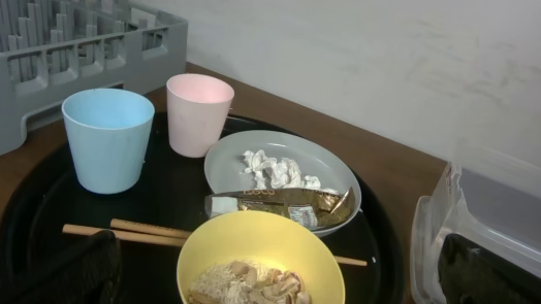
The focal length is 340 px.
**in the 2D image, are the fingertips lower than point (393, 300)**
No.

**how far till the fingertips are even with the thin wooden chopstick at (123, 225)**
About 15.9 centimeters.

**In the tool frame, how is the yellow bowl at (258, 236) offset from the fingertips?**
The hand-frame displacement from the fingertips to the yellow bowl at (258, 236) is 1.7 centimeters to the left, 13.2 centimeters down and 14.8 centimeters forward.

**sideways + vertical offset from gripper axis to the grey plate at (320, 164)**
Aligning the claw with the grey plate at (320, 164) in the tool frame takes 5.5 centimeters to the right and 16.2 centimeters down.

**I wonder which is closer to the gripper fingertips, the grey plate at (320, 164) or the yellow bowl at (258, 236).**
My pick is the yellow bowl.

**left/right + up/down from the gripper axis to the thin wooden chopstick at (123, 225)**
It's 13.8 centimeters to the left and 13.0 centimeters down in the gripper's frame.

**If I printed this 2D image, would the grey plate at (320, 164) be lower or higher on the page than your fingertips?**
The grey plate at (320, 164) is higher in the 2D image.

